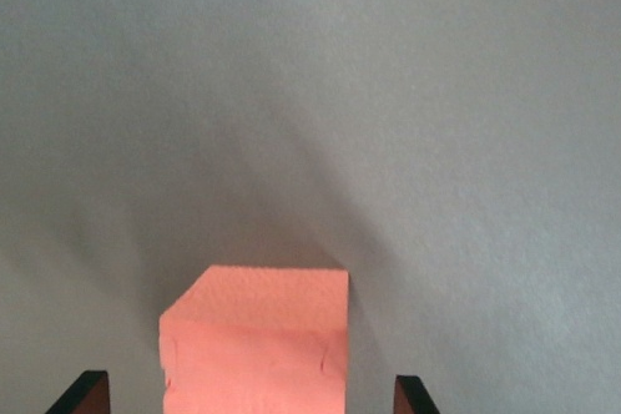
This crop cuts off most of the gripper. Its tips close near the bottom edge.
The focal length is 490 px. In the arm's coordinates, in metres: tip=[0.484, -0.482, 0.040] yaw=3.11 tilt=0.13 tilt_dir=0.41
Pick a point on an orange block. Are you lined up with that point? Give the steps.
Orange block: pixel (256, 338)
Going straight down, the gripper lands at: (252, 402)
Offset right in the image ≈ 0.004 m
Offset up in the image ≈ 0.029 m
Image right, in the arm's axes = (cos(yaw), sin(yaw)) = (cos(3.11), sin(3.11)) = (-1.000, 0.032)
Image up, in the arm's axes = (-sin(yaw), cos(yaw)) = (-0.032, -1.000)
Move = offset right · image right + offset up · image up = 0.004 · (-1.000, 0.032) + 0.029 · (-0.032, -1.000) = (-0.005, -0.029) m
Goal = tip + move = (0.484, -0.482) + (-0.005, -0.029) = (0.479, -0.511) m
Distance to move = √((-0.005)² + (-0.029)²) = 0.029 m
Lined up (within 0.02 m)? 0.029 ≥ 0.02, so no
